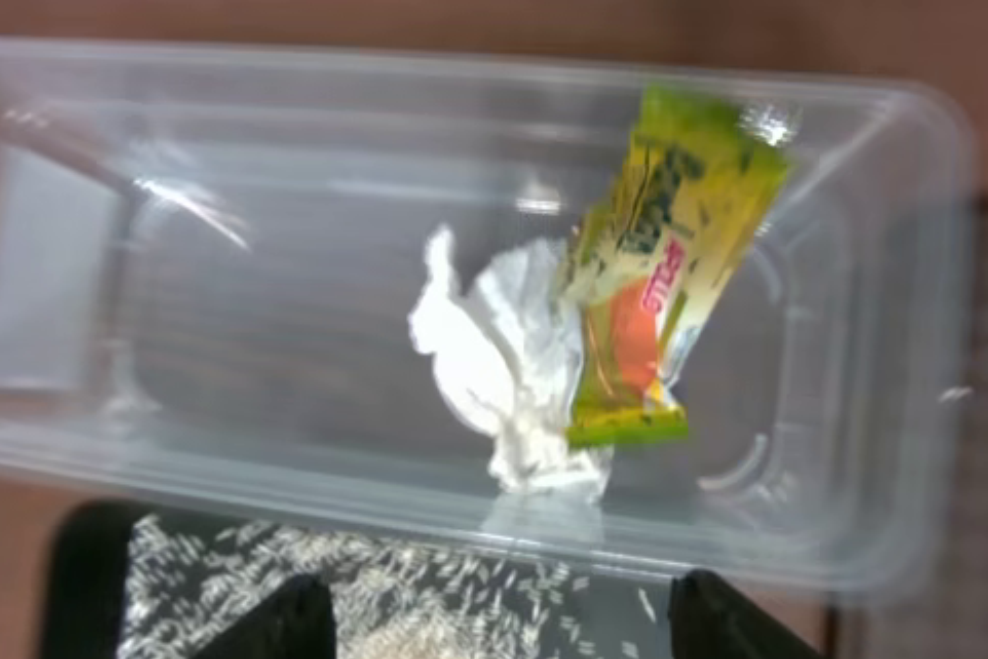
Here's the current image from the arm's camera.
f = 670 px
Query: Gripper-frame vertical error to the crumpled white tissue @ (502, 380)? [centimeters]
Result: down: 3.4 centimeters
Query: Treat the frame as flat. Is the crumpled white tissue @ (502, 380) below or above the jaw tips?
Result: above
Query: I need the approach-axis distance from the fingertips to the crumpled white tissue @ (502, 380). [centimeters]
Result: 13.8 centimeters
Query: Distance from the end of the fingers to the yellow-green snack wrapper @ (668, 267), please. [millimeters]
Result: 153 millimeters
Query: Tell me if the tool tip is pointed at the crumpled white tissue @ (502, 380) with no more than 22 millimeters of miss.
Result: no
